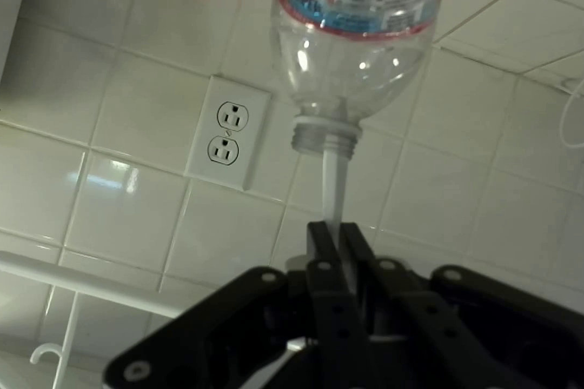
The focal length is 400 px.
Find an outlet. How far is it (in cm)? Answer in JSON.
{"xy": [227, 132], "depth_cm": 43.3}
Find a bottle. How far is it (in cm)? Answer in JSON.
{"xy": [345, 71], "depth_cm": 15.1}
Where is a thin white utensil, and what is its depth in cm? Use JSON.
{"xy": [334, 184], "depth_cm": 16.5}
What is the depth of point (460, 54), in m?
0.456
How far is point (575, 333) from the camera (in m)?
0.094
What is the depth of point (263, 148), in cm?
44.1
